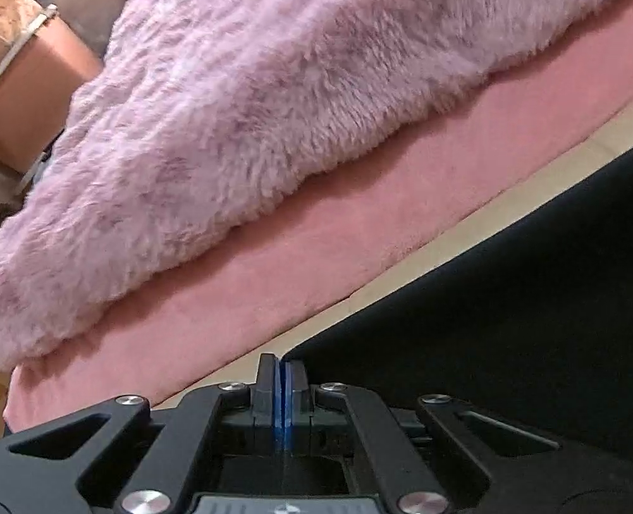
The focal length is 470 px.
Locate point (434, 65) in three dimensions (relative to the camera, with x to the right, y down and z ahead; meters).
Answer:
(0.077, -0.122, 0.278)

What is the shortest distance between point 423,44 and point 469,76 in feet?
0.122

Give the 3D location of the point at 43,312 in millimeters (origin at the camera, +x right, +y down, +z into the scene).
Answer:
(-239, 50, 363)

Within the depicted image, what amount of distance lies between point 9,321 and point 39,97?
4.598 ft

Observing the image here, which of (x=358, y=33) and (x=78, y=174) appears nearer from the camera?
(x=358, y=33)

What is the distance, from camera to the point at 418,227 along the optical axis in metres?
0.292

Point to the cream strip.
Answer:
(506, 218)

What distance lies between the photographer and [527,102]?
0.271 m

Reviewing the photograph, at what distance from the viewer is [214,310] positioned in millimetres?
343

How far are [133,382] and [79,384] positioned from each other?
3.09 inches

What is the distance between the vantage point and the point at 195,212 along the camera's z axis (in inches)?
12.57

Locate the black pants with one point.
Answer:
[601, 306]

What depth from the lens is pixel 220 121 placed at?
0.298 m

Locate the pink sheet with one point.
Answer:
[348,212]

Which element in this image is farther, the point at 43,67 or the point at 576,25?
the point at 43,67

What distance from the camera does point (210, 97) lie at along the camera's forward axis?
299mm

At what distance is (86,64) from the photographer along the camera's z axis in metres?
1.515

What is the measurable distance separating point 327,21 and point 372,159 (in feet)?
0.320

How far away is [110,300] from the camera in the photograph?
36.1 centimetres

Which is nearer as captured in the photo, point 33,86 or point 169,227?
point 169,227
